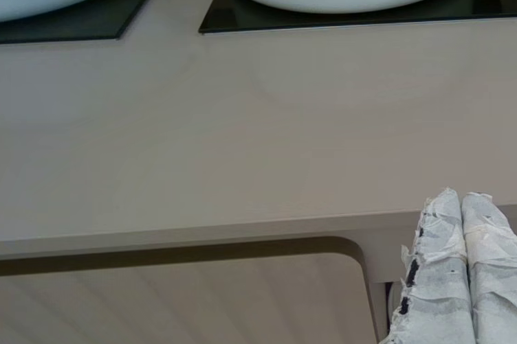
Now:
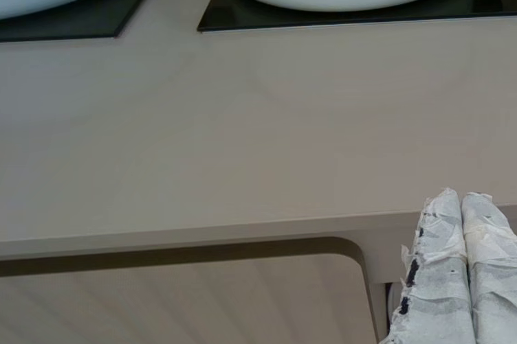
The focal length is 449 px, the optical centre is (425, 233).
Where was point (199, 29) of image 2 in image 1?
[201, 30]
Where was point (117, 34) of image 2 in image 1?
[119, 36]
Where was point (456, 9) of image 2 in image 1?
[456, 11]
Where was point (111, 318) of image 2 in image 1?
[112, 317]
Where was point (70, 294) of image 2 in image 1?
[72, 293]
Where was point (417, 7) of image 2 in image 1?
[418, 8]
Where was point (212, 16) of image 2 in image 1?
[214, 17]
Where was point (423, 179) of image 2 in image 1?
[422, 179]
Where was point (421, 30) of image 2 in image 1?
[421, 31]
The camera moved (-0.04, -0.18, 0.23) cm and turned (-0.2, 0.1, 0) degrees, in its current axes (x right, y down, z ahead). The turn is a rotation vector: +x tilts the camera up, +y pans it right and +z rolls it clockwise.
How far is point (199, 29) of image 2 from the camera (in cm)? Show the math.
Same point in image 1: (201, 30)
Lens distortion: small
With the camera's turn undone = (201, 30) rotated by (0.2, -0.1, 0) degrees = (200, 28)
Parallax in x = 200 - 199 = 1 px, too small to triangulate
Estimated depth ≈ 47.0 cm
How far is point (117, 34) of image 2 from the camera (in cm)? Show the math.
Same point in image 1: (119, 36)
Lens distortion: too large to triangulate
Estimated depth ≈ 47.2 cm
